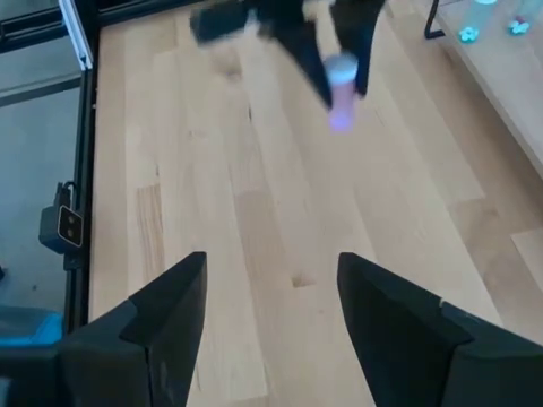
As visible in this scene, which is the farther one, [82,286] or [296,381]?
[82,286]

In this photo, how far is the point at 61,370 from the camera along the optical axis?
0.111 ft

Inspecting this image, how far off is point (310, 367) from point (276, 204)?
0.608 feet

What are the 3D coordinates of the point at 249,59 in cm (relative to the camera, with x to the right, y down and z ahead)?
(-3.5, -22.7, 57.1)

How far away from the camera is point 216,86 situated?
0.552 meters

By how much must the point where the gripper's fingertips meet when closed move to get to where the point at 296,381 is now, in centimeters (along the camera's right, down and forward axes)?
(2.2, 15.7, 25.1)

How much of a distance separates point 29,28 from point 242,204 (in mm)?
573

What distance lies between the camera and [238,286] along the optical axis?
40.8 cm

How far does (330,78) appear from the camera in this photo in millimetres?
275

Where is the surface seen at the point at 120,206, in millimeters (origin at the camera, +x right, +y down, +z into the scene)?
(-201, 4, 473)

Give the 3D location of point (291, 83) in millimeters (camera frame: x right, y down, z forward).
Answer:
(28, -177, 538)

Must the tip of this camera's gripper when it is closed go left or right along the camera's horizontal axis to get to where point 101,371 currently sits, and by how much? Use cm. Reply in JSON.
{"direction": "left", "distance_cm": 2.2}

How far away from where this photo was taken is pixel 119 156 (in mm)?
511

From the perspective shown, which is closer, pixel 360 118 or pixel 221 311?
pixel 221 311

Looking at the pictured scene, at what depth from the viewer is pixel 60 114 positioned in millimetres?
1700

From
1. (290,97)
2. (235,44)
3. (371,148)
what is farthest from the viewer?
(235,44)

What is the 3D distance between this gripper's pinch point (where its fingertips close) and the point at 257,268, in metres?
0.312

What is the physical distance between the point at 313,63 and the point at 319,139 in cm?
22.6

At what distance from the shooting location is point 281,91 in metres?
0.533

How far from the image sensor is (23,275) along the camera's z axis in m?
1.319

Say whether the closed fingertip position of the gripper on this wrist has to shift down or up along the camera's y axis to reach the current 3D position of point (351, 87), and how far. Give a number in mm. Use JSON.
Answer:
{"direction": "up", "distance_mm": 105}

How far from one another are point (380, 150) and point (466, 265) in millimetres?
163

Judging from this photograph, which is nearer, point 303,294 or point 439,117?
point 303,294

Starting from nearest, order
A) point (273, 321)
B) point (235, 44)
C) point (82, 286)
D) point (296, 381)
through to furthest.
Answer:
point (296, 381) < point (273, 321) < point (82, 286) < point (235, 44)

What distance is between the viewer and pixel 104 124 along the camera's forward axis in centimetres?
54.2

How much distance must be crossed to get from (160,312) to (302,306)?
1.127 feet

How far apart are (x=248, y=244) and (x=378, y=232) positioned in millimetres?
148
